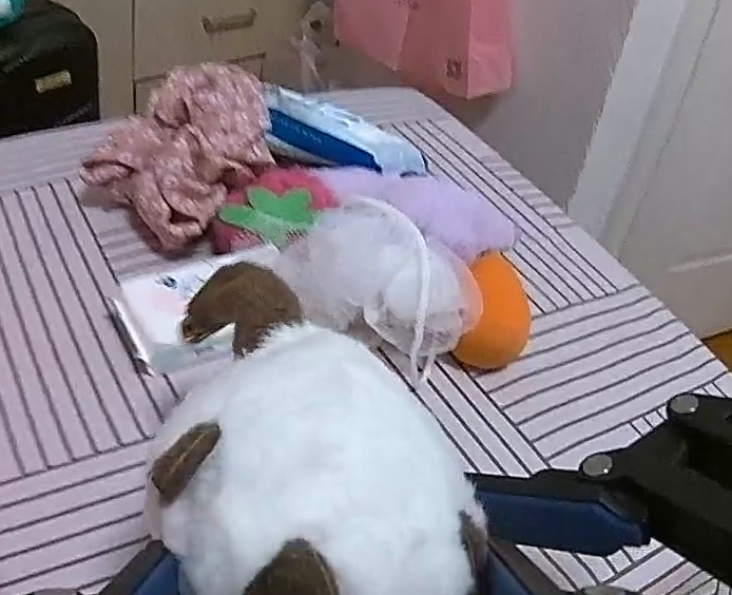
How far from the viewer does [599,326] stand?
1.338 ft

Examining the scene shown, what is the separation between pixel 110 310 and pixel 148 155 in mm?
87

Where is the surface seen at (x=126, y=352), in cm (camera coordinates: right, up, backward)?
(-10.5, -2.3, -33.6)

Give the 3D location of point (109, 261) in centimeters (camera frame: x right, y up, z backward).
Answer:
(-12.8, 2.0, -38.1)

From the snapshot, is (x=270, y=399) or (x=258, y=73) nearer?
(x=270, y=399)

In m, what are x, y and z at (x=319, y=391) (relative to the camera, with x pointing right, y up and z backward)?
(-0.009, -0.019, -0.156)

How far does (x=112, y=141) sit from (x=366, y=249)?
0.161 m

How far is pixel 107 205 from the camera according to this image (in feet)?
1.367

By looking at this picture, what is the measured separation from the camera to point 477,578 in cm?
14.5

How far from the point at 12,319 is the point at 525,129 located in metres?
0.830

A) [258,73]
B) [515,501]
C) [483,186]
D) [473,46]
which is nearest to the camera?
[515,501]

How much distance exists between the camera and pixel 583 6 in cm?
89.3

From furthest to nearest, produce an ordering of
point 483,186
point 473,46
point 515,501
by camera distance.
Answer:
point 473,46, point 483,186, point 515,501

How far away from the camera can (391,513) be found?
0.140 meters

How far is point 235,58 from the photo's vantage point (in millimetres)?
1354

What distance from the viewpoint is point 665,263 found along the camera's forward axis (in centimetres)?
122.5

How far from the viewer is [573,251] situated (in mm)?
458

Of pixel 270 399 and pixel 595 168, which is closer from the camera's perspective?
pixel 270 399

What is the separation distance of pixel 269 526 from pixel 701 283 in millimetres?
1347

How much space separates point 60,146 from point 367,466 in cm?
38.5

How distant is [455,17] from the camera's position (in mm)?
980

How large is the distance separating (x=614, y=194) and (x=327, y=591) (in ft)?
3.273
